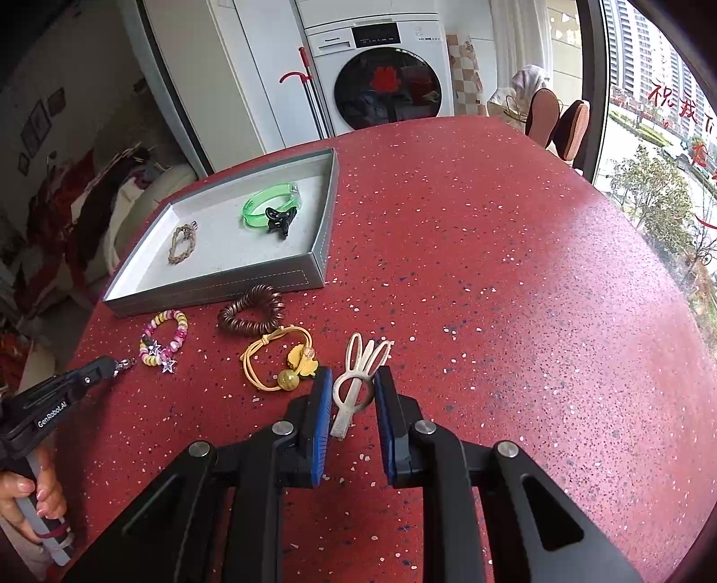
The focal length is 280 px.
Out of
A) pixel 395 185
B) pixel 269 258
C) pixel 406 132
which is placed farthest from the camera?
pixel 406 132

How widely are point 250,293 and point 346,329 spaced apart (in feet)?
0.27

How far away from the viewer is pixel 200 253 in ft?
0.95

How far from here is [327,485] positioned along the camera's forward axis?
12.8cm

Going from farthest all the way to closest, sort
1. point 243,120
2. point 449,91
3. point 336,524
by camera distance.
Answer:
point 449,91, point 243,120, point 336,524

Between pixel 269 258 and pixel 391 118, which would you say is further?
pixel 391 118

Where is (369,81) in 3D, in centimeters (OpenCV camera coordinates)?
(8.4, -100.6, 92.7)

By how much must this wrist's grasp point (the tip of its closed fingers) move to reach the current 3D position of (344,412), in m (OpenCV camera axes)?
(-0.004, 0.011, -0.010)

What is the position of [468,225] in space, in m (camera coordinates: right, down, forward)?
(0.106, -0.074, 0.226)

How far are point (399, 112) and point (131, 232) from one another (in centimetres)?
127.4

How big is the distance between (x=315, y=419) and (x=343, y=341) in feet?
0.34

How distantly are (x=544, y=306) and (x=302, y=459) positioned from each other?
0.18 metres

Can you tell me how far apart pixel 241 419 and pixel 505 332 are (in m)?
0.18

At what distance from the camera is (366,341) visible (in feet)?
0.59

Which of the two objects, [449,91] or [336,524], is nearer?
[336,524]

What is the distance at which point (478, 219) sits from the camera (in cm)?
22.8

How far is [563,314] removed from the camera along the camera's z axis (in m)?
0.15

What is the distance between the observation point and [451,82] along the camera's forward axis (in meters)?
0.91

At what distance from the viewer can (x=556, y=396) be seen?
0.410 ft

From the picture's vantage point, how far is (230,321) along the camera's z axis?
195 mm

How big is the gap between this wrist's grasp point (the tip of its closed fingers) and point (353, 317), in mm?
70

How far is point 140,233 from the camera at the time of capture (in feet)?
1.41

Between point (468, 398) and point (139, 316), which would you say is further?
point (139, 316)

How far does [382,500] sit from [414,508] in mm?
18

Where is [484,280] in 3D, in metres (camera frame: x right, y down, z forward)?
(0.099, -0.020, 0.187)

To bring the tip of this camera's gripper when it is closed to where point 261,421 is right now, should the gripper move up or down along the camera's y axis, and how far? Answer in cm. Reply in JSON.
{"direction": "down", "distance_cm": 3.6}

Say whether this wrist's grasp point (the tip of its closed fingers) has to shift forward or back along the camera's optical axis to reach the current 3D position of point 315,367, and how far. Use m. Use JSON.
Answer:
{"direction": "forward", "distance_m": 0.041}
